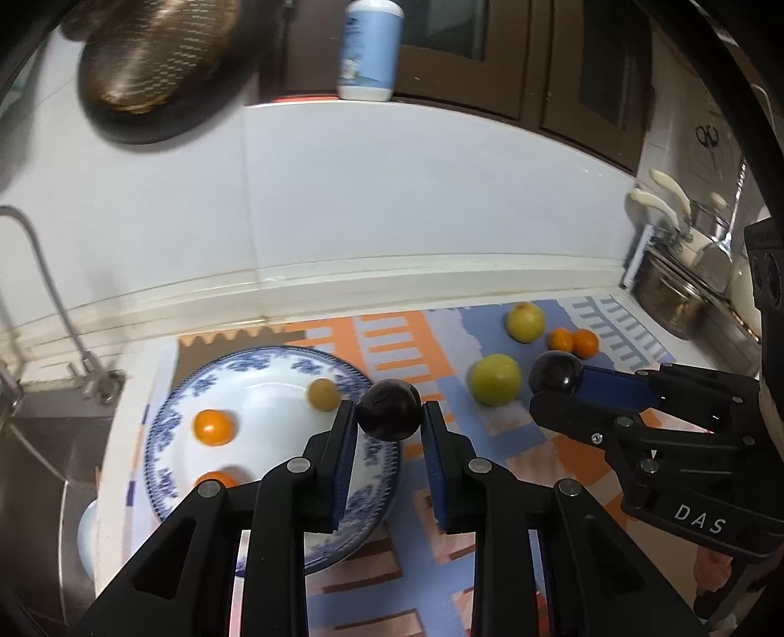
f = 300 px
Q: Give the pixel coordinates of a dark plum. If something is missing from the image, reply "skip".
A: (388, 410)
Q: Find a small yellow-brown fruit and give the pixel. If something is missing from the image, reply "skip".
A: (324, 393)
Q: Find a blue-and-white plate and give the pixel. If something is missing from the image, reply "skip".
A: (172, 407)
